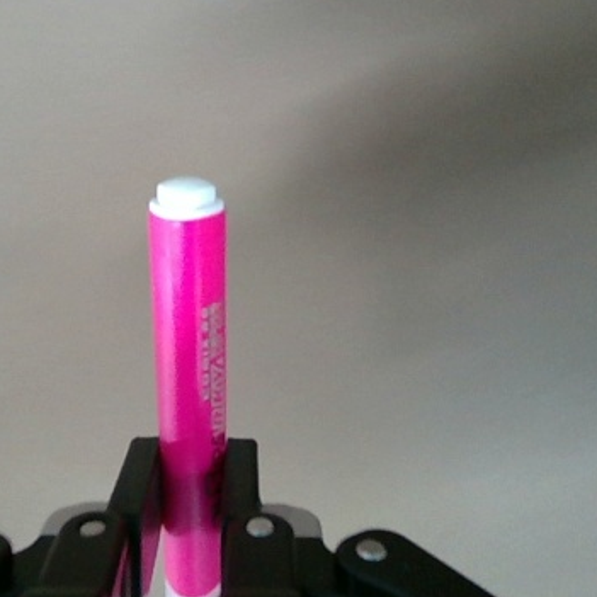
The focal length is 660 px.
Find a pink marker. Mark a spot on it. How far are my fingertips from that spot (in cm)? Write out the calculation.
Where the fingertips would meet: pixel (191, 477), depth ≈ 16.4 cm
Pink marker: pixel (184, 211), depth ≈ 12.8 cm
Ahead = object depth - fingertip depth = 12.8 - 16.4 = -3.6 cm
Right of the fingertips ≈ 0.1 cm
Down from the fingertips ≈ -6.5 cm
Straight-line distance = √(ahead² + right² + down²) = √((-3.6)² + 0.1² + (-6.5)²) = 7.4 cm
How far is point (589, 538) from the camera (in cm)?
33.2
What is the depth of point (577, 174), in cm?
24.3
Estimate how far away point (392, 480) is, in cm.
33.2
